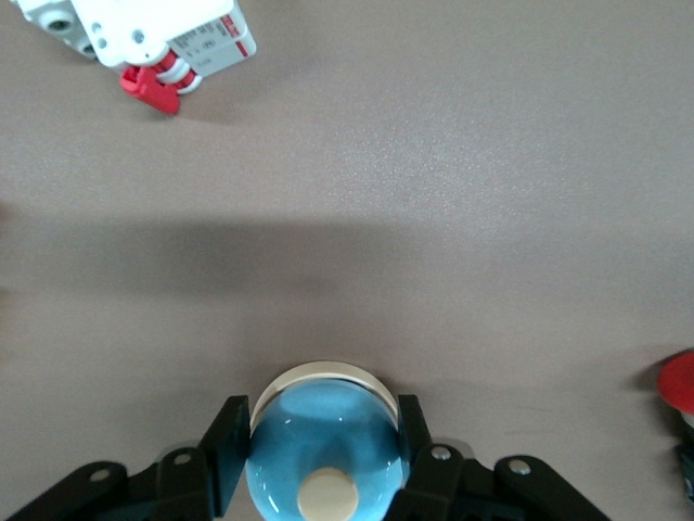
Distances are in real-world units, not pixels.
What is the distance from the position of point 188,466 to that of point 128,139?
121mm

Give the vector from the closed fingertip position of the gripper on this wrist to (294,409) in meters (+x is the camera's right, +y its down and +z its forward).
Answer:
(-0.008, -0.010, -0.023)

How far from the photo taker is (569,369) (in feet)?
0.561

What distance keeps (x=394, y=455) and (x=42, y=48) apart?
195 mm

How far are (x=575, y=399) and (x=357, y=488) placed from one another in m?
0.100

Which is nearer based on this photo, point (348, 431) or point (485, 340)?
point (348, 431)

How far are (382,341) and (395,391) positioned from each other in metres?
0.022

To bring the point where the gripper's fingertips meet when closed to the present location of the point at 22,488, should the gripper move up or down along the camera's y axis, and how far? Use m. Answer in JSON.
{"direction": "down", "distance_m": 0.035}

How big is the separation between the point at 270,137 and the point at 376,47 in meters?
0.053

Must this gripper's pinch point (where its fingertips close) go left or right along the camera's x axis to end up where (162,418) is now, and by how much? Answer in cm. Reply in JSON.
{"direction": "left", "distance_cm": 6.6}

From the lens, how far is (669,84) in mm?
159

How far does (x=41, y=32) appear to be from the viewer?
0.156m

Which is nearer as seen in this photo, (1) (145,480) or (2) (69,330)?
(1) (145,480)

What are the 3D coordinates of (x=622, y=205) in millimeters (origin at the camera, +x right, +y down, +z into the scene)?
(108, -22, 164)

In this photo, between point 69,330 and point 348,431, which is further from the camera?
point 69,330

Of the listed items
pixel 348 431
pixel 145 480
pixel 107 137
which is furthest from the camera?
pixel 107 137

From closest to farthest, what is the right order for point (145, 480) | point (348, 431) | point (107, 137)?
1. point (145, 480)
2. point (348, 431)
3. point (107, 137)

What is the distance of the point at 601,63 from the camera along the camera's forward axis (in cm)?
15.8

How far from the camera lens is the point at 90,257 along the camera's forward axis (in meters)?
0.164

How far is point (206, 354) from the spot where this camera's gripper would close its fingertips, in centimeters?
5.2

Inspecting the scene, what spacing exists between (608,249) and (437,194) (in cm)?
7.2

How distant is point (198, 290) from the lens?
0.166 metres

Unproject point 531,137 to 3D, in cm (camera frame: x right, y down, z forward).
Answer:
(7.1, -4.8, 16.1)

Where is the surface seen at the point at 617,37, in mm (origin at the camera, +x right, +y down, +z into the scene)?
(101, -85, 157)

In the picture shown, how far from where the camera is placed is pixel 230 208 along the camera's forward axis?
0.163m

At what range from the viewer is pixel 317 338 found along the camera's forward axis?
0.554 feet

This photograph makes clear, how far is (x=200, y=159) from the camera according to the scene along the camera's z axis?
161 millimetres
